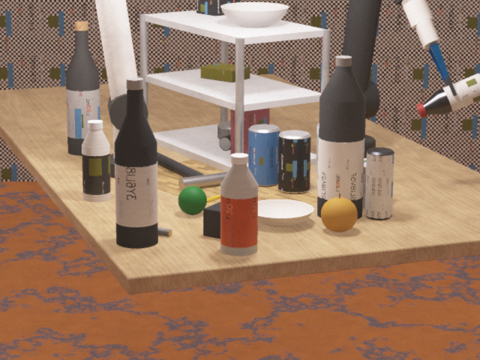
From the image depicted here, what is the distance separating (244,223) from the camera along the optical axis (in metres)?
2.348

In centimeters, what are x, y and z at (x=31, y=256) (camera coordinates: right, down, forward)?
(-73.7, 27.0, 474.9)

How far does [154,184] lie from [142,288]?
220mm

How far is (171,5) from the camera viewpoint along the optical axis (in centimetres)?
555.1

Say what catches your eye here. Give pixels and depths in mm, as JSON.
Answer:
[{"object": "ball", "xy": [192, 200], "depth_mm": 2575}, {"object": "bottle", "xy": [239, 209], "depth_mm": 2340}]

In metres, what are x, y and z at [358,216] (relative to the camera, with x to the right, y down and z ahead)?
(0.229, 0.070, 2.588)

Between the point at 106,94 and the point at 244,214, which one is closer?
the point at 244,214

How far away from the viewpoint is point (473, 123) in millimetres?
5706

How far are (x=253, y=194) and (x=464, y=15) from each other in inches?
135.54

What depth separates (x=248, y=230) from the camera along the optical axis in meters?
2.355

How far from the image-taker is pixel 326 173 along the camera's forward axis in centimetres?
256.0

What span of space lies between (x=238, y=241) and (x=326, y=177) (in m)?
0.289

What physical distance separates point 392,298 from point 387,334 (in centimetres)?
32.8

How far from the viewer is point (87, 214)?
260.5cm

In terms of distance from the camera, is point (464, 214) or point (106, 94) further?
point (106, 94)

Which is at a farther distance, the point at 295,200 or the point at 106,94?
the point at 106,94

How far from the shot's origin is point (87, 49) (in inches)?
119.31

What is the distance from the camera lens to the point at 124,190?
7.800 ft
